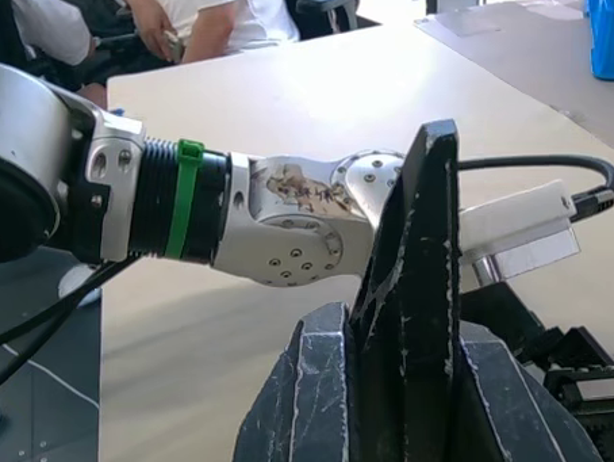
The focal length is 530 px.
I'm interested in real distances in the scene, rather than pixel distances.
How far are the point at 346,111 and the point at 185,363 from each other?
1.063 ft

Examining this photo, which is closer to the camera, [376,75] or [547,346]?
[547,346]

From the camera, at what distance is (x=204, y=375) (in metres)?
0.29

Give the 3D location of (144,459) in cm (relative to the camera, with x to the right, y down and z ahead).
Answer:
(-7.7, 10.8, 25.1)

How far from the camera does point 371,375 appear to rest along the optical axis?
0.07m

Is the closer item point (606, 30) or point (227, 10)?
point (606, 30)

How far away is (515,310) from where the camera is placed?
197 mm

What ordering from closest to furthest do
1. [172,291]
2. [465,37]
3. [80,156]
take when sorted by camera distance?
[80,156], [172,291], [465,37]

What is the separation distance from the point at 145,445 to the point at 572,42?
0.64 metres

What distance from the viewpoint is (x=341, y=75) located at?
0.62m

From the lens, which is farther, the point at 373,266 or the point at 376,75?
the point at 376,75

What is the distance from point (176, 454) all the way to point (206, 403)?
0.03 m

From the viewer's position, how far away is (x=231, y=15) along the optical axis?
1284mm

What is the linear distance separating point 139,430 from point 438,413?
0.23 m

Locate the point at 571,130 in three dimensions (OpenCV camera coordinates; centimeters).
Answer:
(22.9, -8.7, 44.4)

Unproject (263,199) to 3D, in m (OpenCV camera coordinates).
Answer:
(-0.019, -0.014, 0.245)

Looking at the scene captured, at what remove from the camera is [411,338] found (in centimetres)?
6.9

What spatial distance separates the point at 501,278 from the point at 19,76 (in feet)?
0.66

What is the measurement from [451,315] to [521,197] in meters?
0.12

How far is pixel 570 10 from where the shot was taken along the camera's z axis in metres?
0.72

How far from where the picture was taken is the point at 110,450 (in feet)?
0.85

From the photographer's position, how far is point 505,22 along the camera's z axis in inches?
28.01

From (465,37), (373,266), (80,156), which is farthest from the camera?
(465,37)
